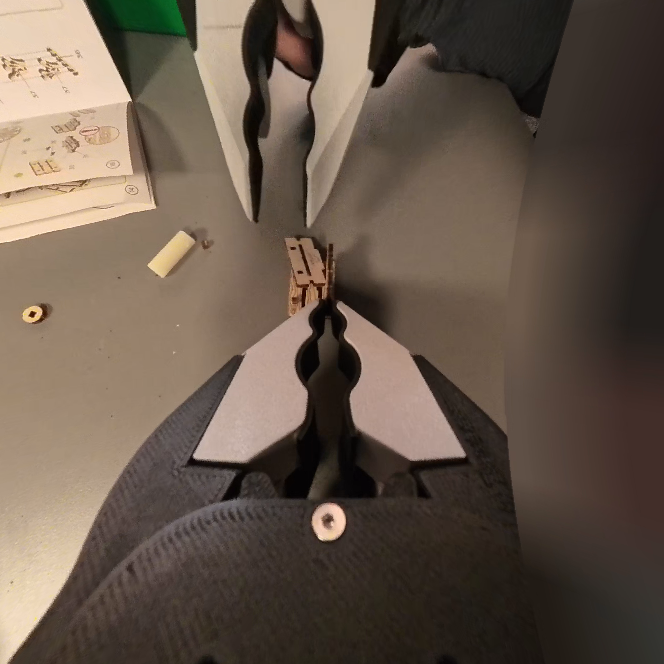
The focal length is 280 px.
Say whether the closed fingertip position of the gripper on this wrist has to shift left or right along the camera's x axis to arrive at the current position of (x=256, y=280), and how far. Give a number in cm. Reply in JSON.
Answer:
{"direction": "left", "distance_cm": 4.4}

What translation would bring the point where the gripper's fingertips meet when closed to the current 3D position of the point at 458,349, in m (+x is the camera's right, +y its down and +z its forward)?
(0.070, 0.025, 0.004)

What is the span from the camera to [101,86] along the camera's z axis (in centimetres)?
17.9

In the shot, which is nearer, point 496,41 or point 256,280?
point 256,280

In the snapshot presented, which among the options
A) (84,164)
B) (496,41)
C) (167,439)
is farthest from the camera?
(496,41)

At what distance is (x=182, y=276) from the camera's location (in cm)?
15.7

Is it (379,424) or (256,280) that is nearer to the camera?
(379,424)

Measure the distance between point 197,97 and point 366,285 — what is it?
0.181 m

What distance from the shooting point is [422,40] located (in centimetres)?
20.4

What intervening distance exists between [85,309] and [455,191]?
0.762 feet

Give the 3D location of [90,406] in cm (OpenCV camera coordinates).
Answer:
(-11.7, 3.6, 13.5)

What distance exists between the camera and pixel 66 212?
155 millimetres

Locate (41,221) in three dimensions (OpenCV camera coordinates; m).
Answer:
(-0.165, -0.063, 0.159)

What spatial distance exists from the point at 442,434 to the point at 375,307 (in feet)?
0.322

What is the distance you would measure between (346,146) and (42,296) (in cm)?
17.4

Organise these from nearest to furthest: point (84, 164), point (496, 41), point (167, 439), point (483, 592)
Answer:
1. point (483, 592)
2. point (167, 439)
3. point (84, 164)
4. point (496, 41)

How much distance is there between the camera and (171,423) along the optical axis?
7.2 cm

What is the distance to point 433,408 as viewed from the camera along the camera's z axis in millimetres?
77

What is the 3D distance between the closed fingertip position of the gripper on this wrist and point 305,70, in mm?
137

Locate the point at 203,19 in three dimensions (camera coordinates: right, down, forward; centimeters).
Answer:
(-5.0, -12.1, 10.8)

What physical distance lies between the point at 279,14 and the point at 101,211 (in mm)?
144

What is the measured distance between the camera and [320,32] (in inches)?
4.26

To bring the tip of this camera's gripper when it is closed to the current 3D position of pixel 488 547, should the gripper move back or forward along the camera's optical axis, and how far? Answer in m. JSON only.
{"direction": "back", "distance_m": 0.105}

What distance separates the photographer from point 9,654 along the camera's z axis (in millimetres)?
108

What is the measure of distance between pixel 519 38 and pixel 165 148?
0.254 metres

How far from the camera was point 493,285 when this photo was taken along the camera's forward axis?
6.63 inches

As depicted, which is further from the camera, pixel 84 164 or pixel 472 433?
pixel 84 164
